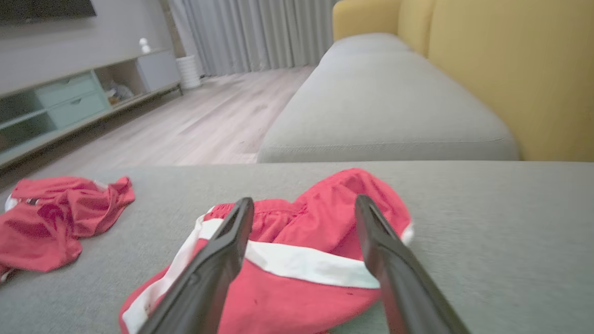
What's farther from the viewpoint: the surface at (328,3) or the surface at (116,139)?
the surface at (328,3)
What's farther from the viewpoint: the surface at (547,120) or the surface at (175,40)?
the surface at (175,40)
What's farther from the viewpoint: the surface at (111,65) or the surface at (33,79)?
the surface at (111,65)
